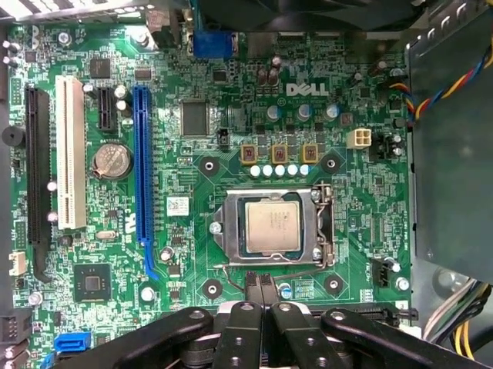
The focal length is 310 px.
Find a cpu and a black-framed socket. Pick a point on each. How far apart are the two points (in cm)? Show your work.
Cpu: pixel (271, 224), depth ≈ 18.2 cm
Black-framed socket: pixel (224, 231), depth ≈ 18.5 cm
Difference across the image ≈ 2.8 cm
Depth difference = 18.5 − 18.2 = 0.3 cm
Straight-line distance = √(difference across the image² + depth difference²) = √(2.8² + 0.3²) = 2.8 cm
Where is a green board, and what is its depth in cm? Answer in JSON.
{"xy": [170, 115], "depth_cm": 18.6}
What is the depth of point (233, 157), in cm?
18.8
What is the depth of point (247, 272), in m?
0.184
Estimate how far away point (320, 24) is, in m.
0.140
